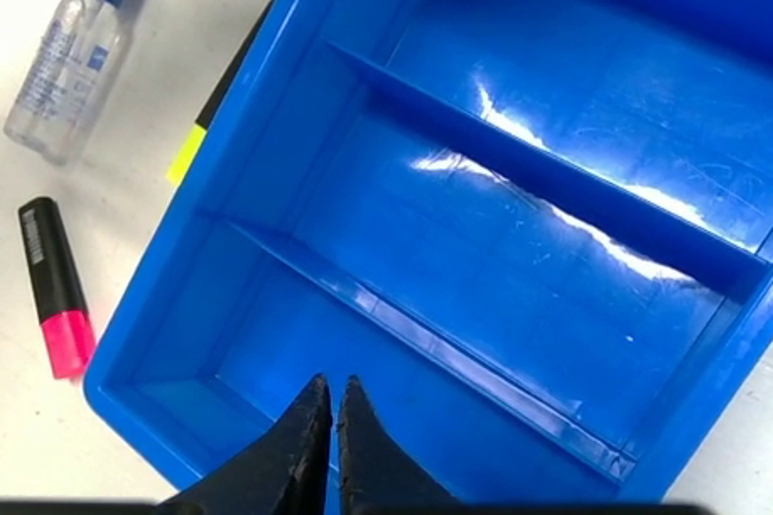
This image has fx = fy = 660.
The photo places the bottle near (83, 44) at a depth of 36.3 centimetres.
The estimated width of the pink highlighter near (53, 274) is 2.5 centimetres.
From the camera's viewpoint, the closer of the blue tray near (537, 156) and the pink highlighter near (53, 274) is the blue tray.
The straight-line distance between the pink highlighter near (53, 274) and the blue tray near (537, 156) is 27.5 centimetres.
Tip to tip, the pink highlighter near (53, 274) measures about 10.7 centimetres.
